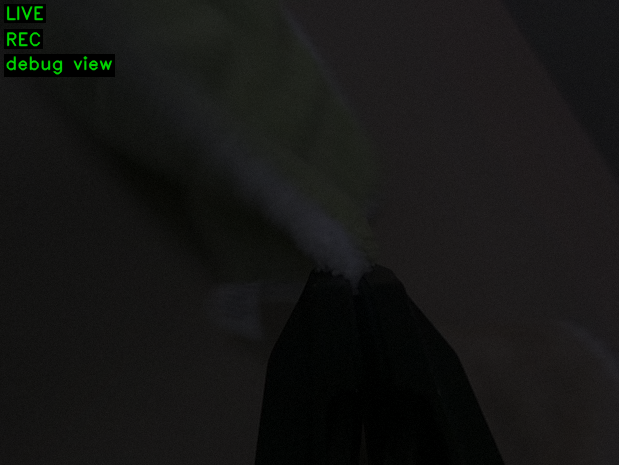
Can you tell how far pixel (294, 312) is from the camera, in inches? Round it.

3

